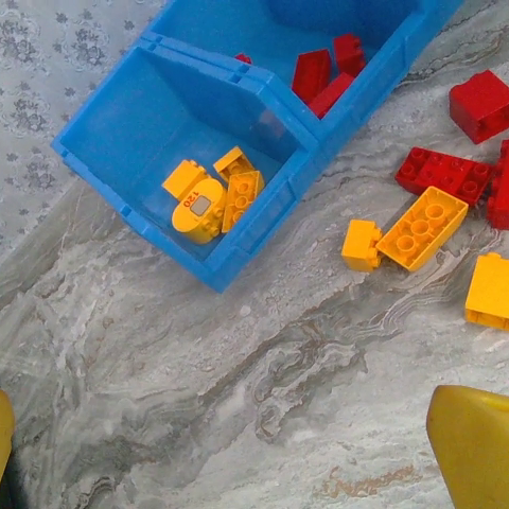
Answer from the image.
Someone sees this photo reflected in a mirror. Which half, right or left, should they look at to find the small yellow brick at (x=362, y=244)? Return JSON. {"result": "left"}
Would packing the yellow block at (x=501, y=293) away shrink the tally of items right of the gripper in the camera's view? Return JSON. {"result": "yes"}
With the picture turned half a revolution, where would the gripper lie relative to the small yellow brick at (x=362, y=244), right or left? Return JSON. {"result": "right"}
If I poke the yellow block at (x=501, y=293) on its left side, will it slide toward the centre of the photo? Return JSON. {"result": "no"}
